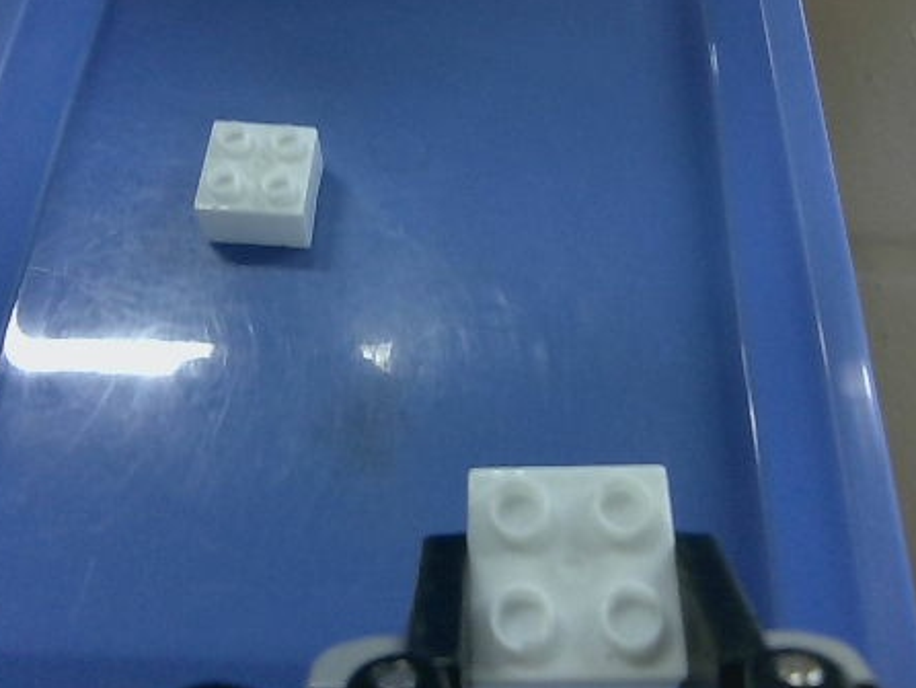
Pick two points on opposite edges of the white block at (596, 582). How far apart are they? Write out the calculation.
Physical span ≈ 3.1 cm
Edges: (468, 584), (676, 581)
Span in pixels = √((676 - 468)² + (584 - 581)²) = 208 px
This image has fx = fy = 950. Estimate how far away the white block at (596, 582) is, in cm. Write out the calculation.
Distance from the camera = focal length × physical span / span in pixels = 950 × 3.1 / 208 = 14.2 cm
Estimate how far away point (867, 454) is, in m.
0.238
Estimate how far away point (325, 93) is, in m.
0.323
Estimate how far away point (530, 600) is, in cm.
13.9
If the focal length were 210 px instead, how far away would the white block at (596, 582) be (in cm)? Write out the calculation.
Distance from the camera = focal length × physical span / span in pixels = 210 × 3.1 / 208 = 3.1 cm
